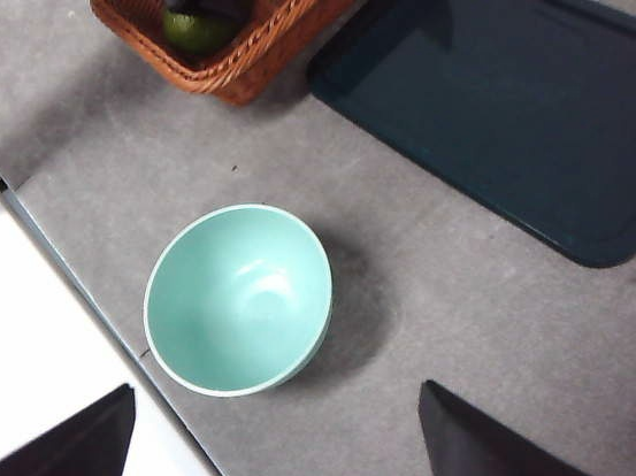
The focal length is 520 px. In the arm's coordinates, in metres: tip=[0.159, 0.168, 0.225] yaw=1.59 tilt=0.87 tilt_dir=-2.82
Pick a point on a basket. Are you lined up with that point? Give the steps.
Basket: pixel (246, 59)
Going straight down, the gripper lands at: (395, 473)
Offset right in the image ≈ -0.068 m
Offset up in the image ≈ 0.266 m
Image right, in the arm's axes = (cos(yaw), sin(yaw)) = (cos(1.59), sin(1.59)) = (-0.019, 1.000)
Image up, in the arm's axes = (-sin(yaw), cos(yaw)) = (-1.000, -0.019)
Move = offset right × image right + offset up × image up = -0.068 × (-0.019, 1.000) + 0.266 × (-1.000, -0.019) = (-0.265, -0.073) m
Target = tip + move = (0.159, 0.168) + (-0.265, -0.073) = (-0.106, 0.095) m
Length of the move = √((-0.265)² + (-0.073)²) = 0.275 m
Lined up (within 0.02 m)? 0.275 ≥ 0.02, so no
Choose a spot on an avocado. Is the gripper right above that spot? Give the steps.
Avocado: pixel (197, 28)
Going straight down, the gripper lands at: (395, 473)
Offset right in the image ≈ -0.121 m
Offset up in the image ≈ 0.338 m
Image right, in the arm's axes = (cos(yaw), sin(yaw)) = (cos(1.59), sin(1.59)) = (-0.019, 1.000)
Image up, in the arm's axes = (-sin(yaw), cos(yaw)) = (-1.000, -0.019)
Move = offset right × image right + offset up × image up = -0.121 × (-0.019, 1.000) + 0.338 × (-1.000, -0.019) = (-0.336, -0.127) m
Target = tip + move = (0.159, 0.168) + (-0.336, -0.127) = (-0.177, 0.041) m
Length of the move = √((-0.336)² + (-0.127)²) = 0.359 m
Lined up (within 0.02 m)? 0.359 ≥ 0.02, so no
